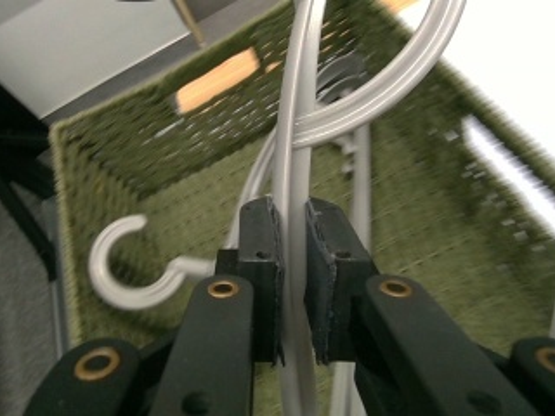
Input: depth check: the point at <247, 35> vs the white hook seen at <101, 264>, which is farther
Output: point at <247, 35>
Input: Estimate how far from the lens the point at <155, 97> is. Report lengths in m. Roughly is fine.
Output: 0.30
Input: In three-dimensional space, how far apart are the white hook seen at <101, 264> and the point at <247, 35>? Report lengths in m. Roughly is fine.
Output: 0.20
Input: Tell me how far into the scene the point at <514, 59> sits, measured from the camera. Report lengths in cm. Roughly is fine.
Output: 35
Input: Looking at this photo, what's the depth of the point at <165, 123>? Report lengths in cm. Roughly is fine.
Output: 32
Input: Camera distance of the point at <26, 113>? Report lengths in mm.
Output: 1080
